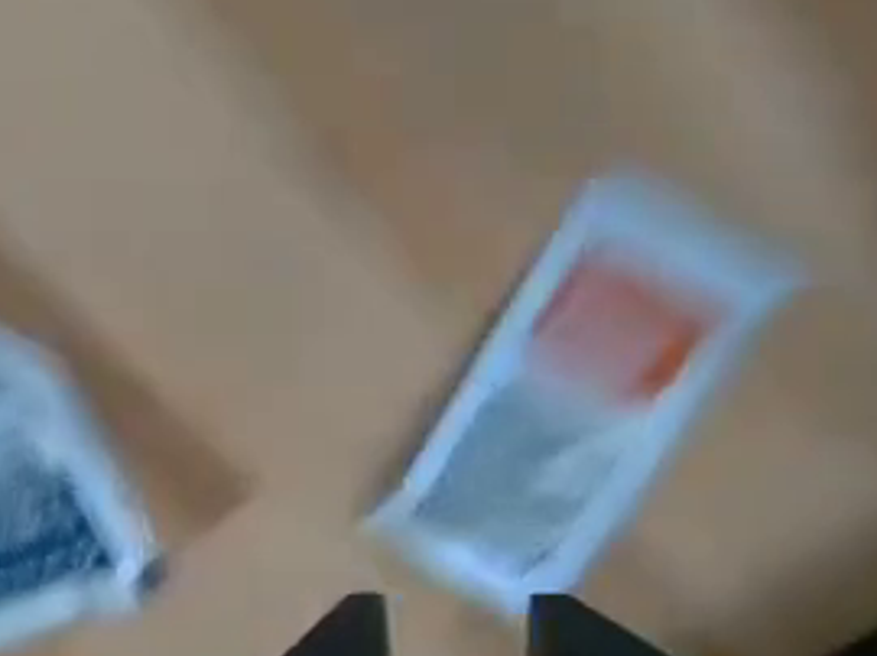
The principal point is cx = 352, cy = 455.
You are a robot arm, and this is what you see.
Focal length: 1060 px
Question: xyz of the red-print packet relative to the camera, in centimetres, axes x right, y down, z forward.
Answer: (3.1, -0.7, 15.9)

